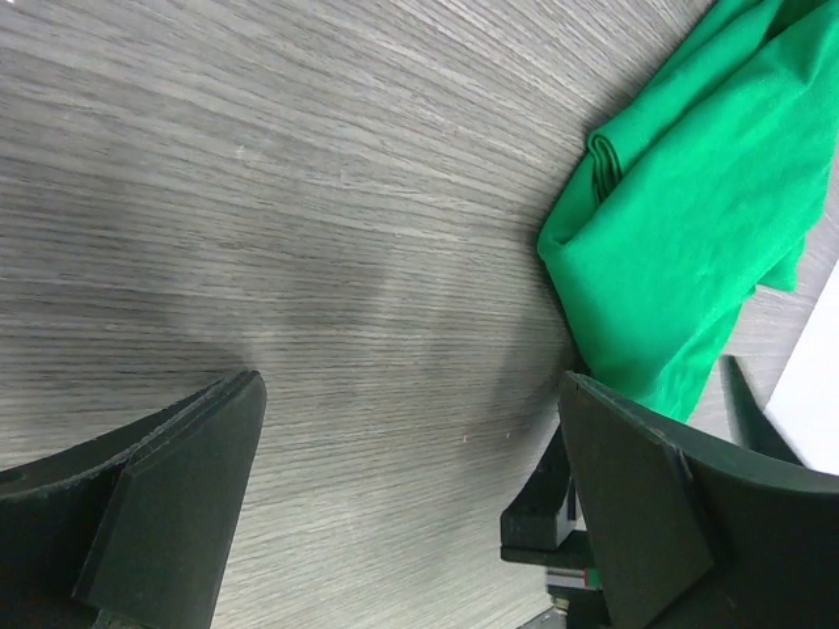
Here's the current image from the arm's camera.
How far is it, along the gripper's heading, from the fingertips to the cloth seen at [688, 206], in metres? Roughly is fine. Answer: approximately 0.11 m
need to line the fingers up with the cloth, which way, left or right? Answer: right
